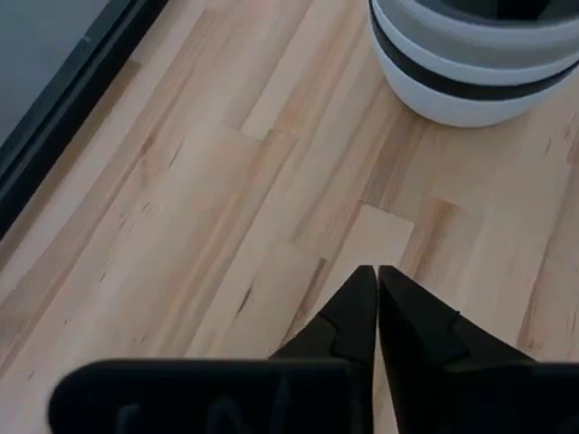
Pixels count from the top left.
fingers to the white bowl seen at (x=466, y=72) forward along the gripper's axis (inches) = 6
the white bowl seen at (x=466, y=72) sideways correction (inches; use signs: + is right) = 2
